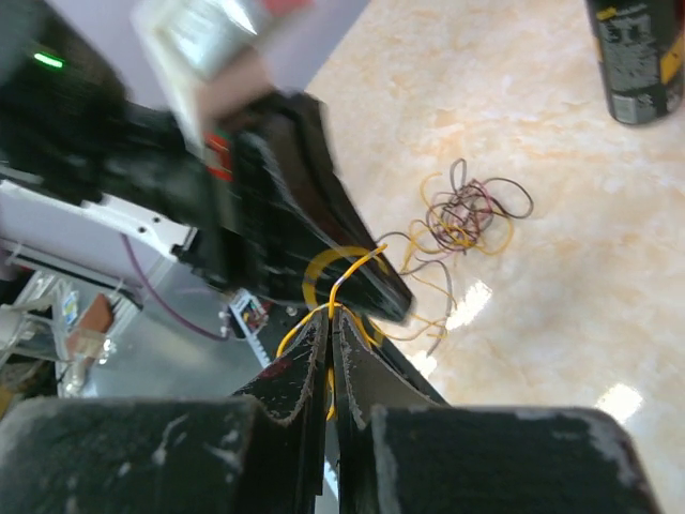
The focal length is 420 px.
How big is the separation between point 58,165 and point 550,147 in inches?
16.40

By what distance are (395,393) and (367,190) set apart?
49.3cm

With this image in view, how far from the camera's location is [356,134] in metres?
0.614

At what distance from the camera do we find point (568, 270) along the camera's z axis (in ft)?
1.202

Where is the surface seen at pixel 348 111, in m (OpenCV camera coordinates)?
(0.009, -0.229, 0.647)

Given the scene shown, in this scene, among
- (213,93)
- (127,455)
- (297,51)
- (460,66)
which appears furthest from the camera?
(297,51)

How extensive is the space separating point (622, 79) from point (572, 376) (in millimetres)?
241

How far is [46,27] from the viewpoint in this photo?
6.22 inches

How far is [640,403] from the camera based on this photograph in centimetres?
30.2

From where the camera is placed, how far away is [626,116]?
14.31 inches

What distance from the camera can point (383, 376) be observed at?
88mm

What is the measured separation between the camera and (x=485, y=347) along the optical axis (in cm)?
38.6

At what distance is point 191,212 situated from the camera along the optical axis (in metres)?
0.213

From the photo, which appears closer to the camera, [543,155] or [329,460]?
[329,460]

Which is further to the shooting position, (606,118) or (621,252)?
(606,118)

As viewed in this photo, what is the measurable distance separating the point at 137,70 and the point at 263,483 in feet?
2.505

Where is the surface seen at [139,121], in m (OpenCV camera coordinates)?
(-0.099, -0.068, 0.204)
